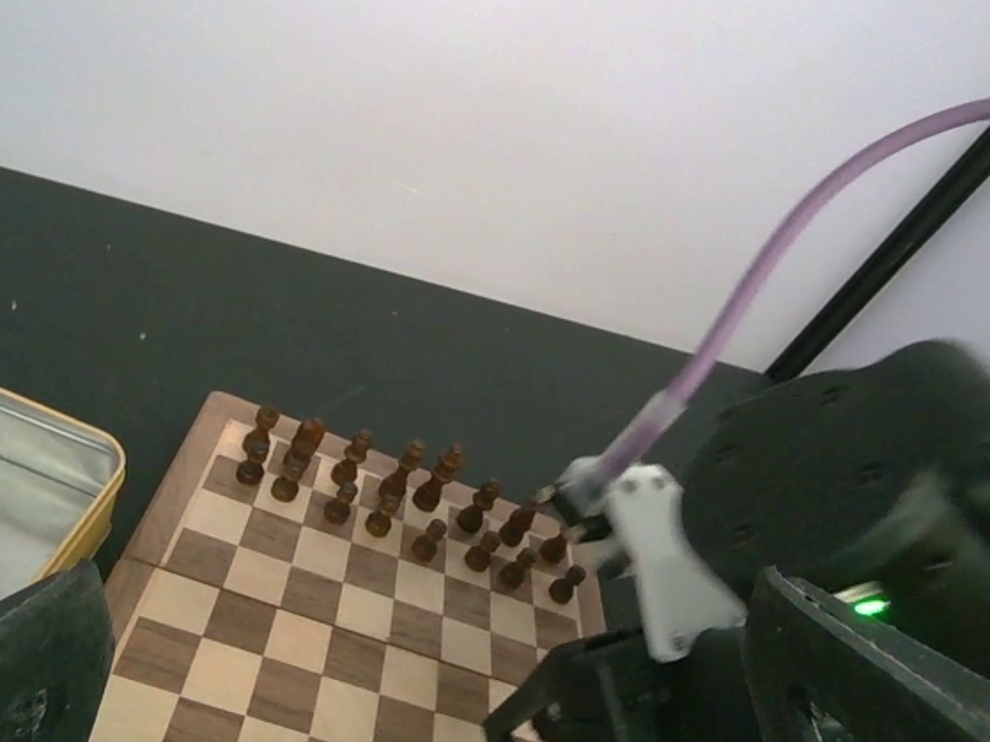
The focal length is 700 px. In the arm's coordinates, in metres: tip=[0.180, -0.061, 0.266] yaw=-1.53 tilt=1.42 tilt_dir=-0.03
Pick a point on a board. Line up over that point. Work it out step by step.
Board: at (294, 656)
Going straight down, the gripper lands: below the picture
Gap right in the picture ≈ 0.034 m
Gap up in the picture ≈ 0.139 m
Picture right, in the arm's axes = (cos(yaw), sin(yaw)) = (cos(-1.53), sin(-1.53)) = (0.041, -0.999)
Picture up, in the arm's axes = (-sin(yaw), cos(yaw)) = (0.999, 0.041)
Move = gap right × picture right + gap up × picture up = 0.034 × (0.041, -0.999) + 0.139 × (0.999, 0.041) = (0.140, -0.028) m
New position = tip + move = (0.180, -0.061) + (0.140, -0.028) = (0.320, -0.089) m
Length of the move = √(0.140² + (-0.028)²) = 0.143 m
Lined up before the move (within 0.02 m)? 0.143 ≥ 0.02, so no
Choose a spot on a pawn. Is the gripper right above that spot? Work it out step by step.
Pawn: at (562, 588)
Going straight down, the gripper lands: below the picture
Gap right in the picture ≈ 0.193 m
Gap up in the picture ≈ 0.223 m
Picture right, in the arm's axes = (cos(yaw), sin(yaw)) = (cos(-1.53), sin(-1.53)) = (0.041, -0.999)
Picture up, in the arm's axes = (-sin(yaw), cos(yaw)) = (0.999, 0.041)
Move = gap right × picture right + gap up × picture up = 0.193 × (0.041, -0.999) + 0.223 × (0.999, 0.041) = (0.231, -0.184) m
New position = tip + move = (0.180, -0.061) + (0.231, -0.184) = (0.411, -0.245) m
Length of the move = √(0.231² + (-0.184)²) = 0.295 m
Lined up (within 0.02 m)? 0.295 ≥ 0.02, so no
